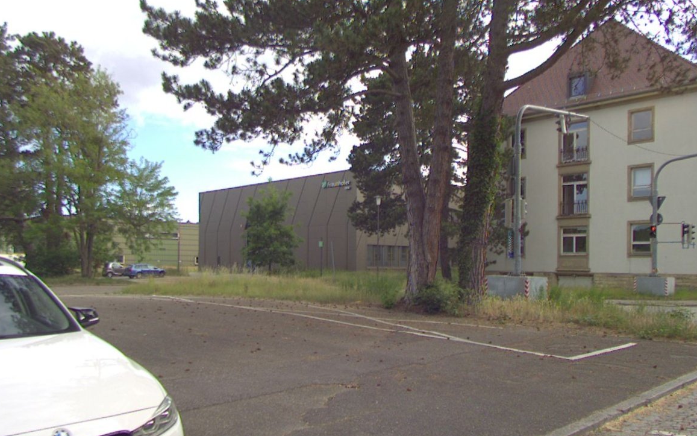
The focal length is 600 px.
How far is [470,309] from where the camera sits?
15.5 m

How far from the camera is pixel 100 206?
39254mm

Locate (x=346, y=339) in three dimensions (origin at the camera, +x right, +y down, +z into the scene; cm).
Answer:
(-4, 208, 1054)

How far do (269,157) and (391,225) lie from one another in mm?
28446

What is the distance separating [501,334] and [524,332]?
2.05 ft

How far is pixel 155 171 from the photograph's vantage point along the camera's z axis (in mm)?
40646

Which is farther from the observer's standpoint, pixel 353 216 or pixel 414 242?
pixel 353 216

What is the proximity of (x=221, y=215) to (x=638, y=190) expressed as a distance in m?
45.5

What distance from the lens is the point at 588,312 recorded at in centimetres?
1366

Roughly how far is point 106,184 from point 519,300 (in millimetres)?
34756

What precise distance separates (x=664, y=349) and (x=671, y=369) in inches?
71.4

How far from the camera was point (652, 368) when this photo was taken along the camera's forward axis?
29.2 feet

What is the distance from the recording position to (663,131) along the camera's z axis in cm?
3911

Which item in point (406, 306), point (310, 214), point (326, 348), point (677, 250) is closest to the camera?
point (326, 348)

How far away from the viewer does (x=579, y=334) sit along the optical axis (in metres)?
12.0

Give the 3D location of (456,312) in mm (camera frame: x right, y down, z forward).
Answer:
(2683, 2271, 15137)

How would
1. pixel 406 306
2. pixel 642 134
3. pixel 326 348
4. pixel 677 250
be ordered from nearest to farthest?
pixel 326 348, pixel 406 306, pixel 677 250, pixel 642 134

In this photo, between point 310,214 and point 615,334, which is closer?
point 615,334

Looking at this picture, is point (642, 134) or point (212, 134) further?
point (642, 134)

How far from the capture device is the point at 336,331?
37.4ft

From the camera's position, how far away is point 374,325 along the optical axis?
1270cm

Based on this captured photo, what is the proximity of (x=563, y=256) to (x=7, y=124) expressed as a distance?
127ft

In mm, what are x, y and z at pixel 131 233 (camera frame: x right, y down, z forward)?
(-15561, 1011, 41616)
